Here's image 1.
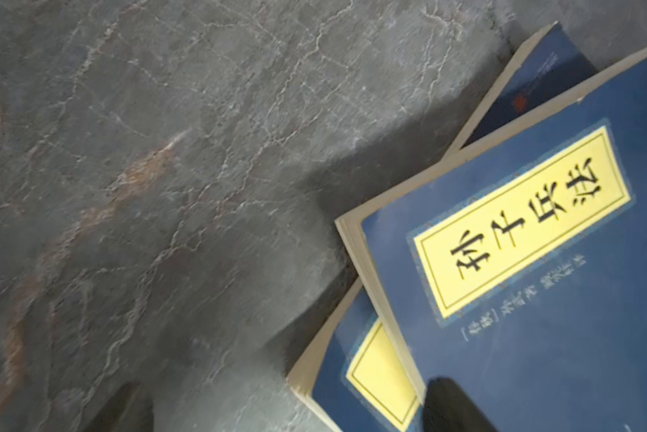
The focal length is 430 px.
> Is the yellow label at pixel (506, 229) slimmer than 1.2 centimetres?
No.
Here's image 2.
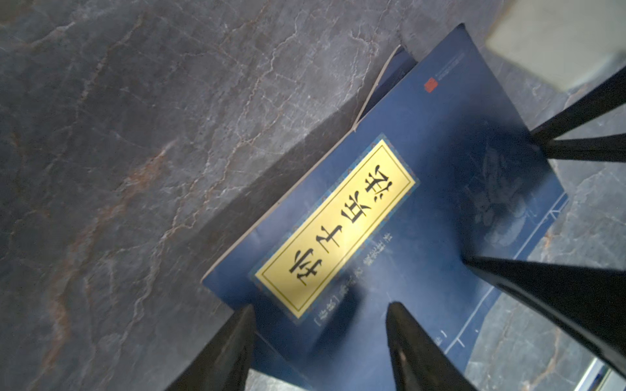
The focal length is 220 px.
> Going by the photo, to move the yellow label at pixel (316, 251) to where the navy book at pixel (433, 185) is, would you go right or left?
Right.
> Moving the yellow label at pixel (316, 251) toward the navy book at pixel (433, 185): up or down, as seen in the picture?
Up.
